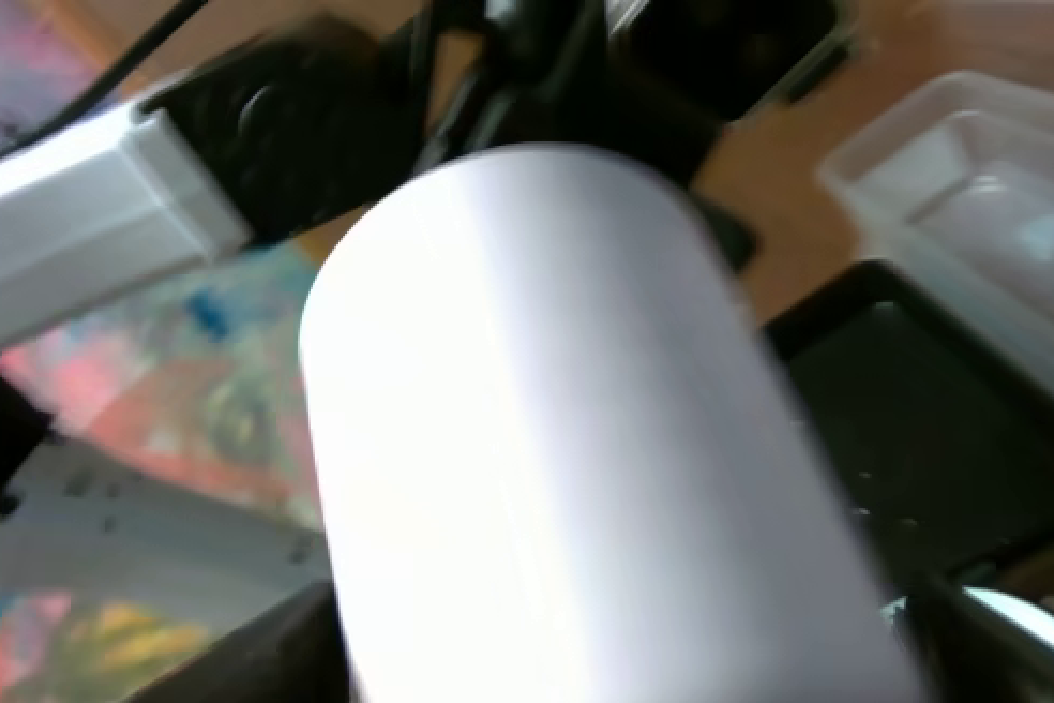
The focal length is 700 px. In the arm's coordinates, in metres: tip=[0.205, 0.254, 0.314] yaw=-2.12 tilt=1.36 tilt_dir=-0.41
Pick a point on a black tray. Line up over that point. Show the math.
Black tray: pixel (973, 470)
Spot straight below the gripper: (611, 637)
Error right in the image ≈ 0.053 m
Error up in the image ≈ 0.247 m
Image right, in the arm's axes = (cos(yaw), sin(yaw)) = (cos(-2.12), sin(-2.12)) = (-0.522, -0.853)
Image up, in the arm's axes = (-sin(yaw), cos(yaw)) = (0.853, -0.522)
Move = error right × image right + error up × image up = 0.053 × (-0.522, -0.853) + 0.247 × (0.853, -0.522) = (0.183, -0.174) m
Target = tip + move = (0.205, 0.254) + (0.183, -0.174) = (0.388, 0.080) m
Length of the move = √(0.183² + (-0.174)²) = 0.253 m
Already lined up (within 0.02 m)? 0.253 ≥ 0.02, so no
